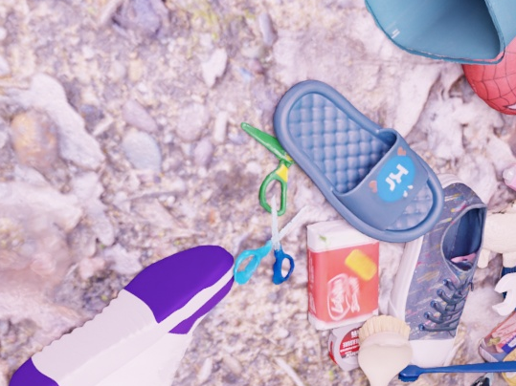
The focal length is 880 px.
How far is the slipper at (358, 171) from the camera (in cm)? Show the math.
Edge pixels: (292, 86), (425, 233)
True size across the line of sight ≈ 19.8 cm
Apparent size = √((425 − 292)² + (233 − 86)²) = 198 px
Distance = focal length × true size / apparent size = 880 × 19.8 / 198 = 88.0 cm
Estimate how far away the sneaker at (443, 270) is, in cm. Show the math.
Edge pixels: (461, 181), (412, 363)
True size across the line of sight ≈ 21.1 cm
Apparent size = √((461 − 412)² + (363 − 181)²) = 188 px
Distance = focal length × true size / apparent size = 880 × 21.1 / 188 = 98.8 cm
